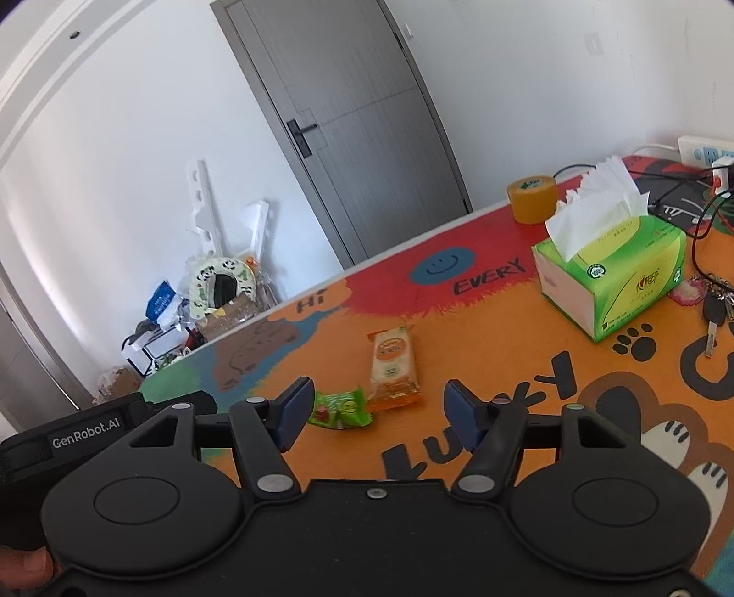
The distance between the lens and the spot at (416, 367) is 12.7 inches.
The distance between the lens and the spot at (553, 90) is 28.5 inches.
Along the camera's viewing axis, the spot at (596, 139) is 26.6 inches out.
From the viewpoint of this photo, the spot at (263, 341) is 19.8 inches away.
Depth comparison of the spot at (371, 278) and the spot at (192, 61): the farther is the spot at (192, 61).
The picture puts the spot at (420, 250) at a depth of 21.1 inches.
